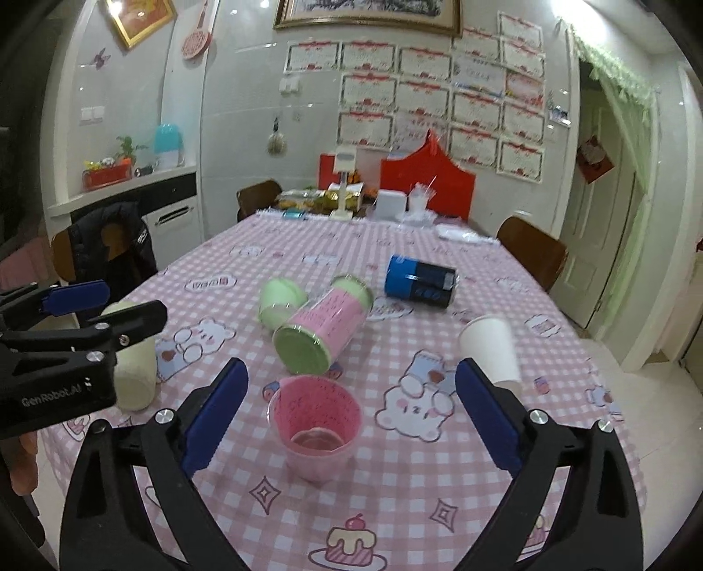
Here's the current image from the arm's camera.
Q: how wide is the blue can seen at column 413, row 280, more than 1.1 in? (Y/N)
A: Y
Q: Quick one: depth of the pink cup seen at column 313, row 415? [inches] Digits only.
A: 8.4
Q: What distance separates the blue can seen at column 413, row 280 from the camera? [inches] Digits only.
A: 16.1
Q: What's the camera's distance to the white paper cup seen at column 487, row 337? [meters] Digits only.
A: 0.270
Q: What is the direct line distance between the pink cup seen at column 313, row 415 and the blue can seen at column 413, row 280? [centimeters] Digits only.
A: 26.4
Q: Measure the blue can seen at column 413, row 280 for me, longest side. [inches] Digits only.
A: 4.2
